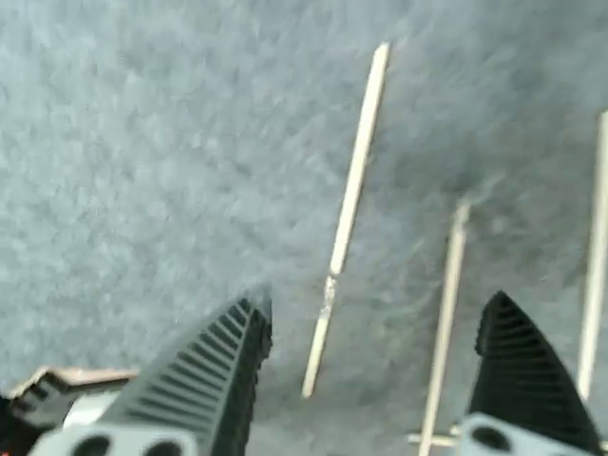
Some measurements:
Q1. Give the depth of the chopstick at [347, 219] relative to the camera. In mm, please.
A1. approx. 201 mm

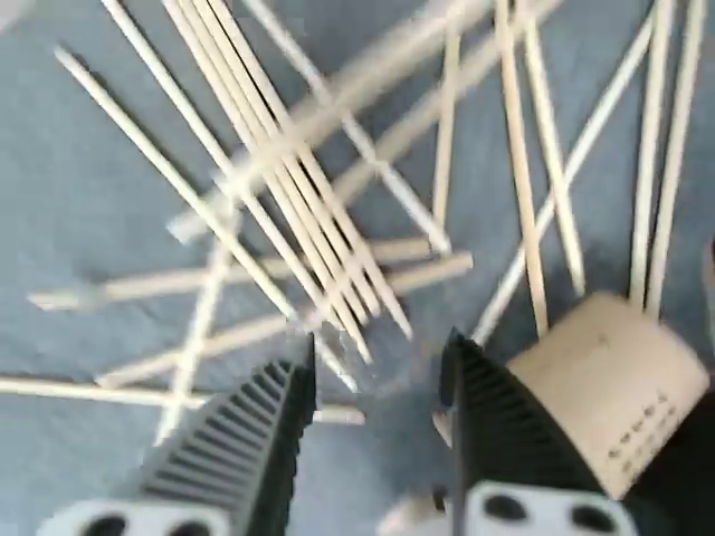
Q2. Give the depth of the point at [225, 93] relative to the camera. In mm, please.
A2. approx. 220 mm

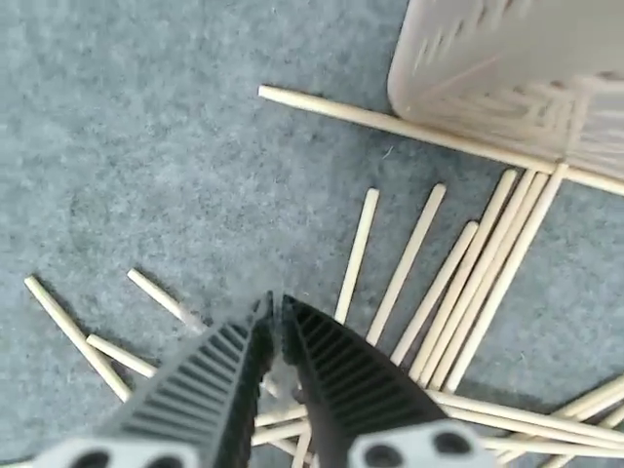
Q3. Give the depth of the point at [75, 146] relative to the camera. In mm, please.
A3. approx. 197 mm

